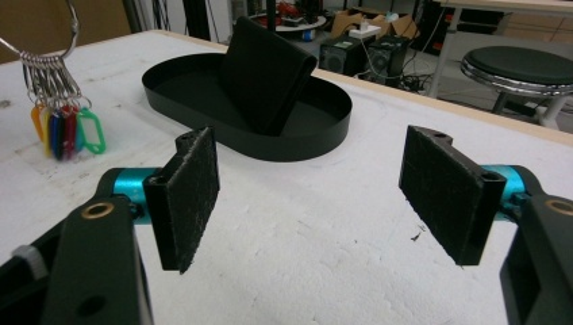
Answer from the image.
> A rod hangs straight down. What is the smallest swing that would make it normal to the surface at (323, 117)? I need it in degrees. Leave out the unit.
2
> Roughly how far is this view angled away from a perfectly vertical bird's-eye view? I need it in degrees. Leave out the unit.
52
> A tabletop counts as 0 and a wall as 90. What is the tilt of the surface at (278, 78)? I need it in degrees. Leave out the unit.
61
